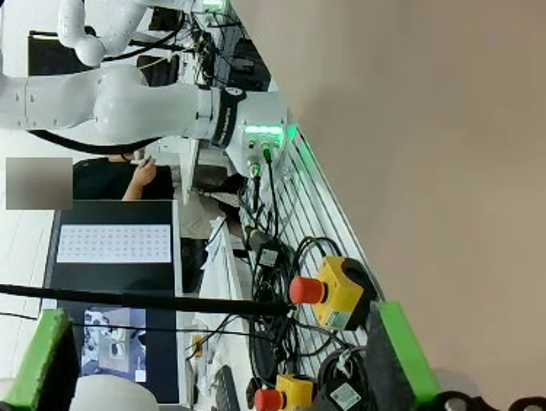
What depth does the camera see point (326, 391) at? The depth is 69.9 cm.
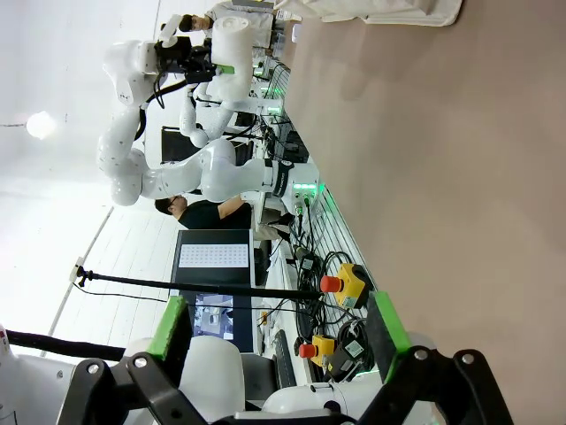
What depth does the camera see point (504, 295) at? The depth is 19.9 cm.
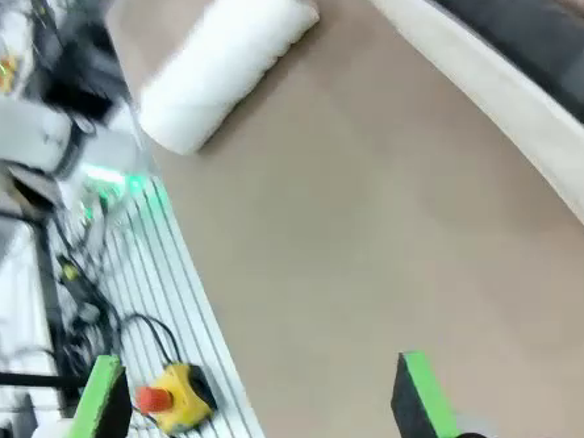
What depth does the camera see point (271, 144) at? The depth is 47.6 cm.
